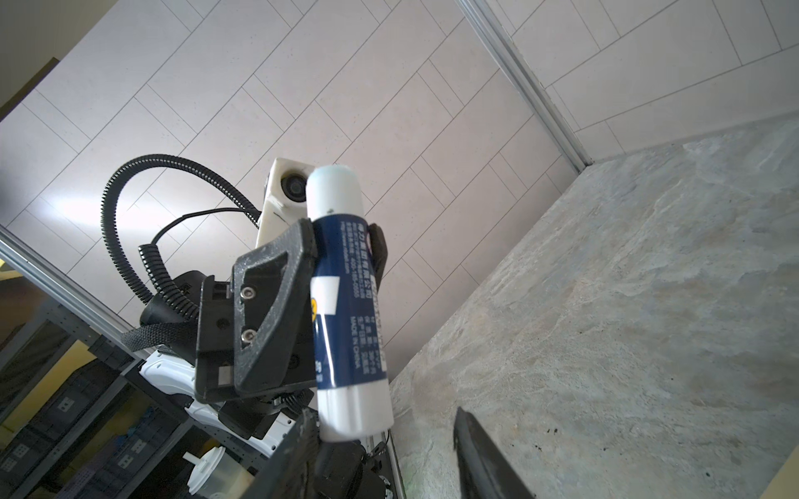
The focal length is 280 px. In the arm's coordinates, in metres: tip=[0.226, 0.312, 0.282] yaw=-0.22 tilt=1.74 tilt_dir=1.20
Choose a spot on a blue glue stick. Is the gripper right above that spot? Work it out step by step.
Blue glue stick: pixel (346, 302)
Where the gripper would land: (381, 429)
Gap right in the image: about 0.017 m, after correcting for the viewing angle (in raw pixels, the point is left of the landing spot)
Gap up in the image: about 0.013 m
Image right, in the arm's axes = (cos(yaw), sin(yaw)) = (cos(-0.22), sin(-0.22)) = (0.976, -0.218)
Image up, in the arm's axes = (-sin(yaw), cos(yaw)) = (0.218, 0.976)
Move = gap right * image right + gap up * image up = 0.017 * (0.976, -0.218) + 0.013 * (0.218, 0.976) = (0.019, 0.009) m
Target = tip + move = (0.226, 0.312) + (0.019, 0.009) = (0.245, 0.321) m
Distance to move = sqrt(0.019^2 + 0.009^2) = 0.021 m
Lined up (within 0.02 m)? 0.021 >= 0.02, so no
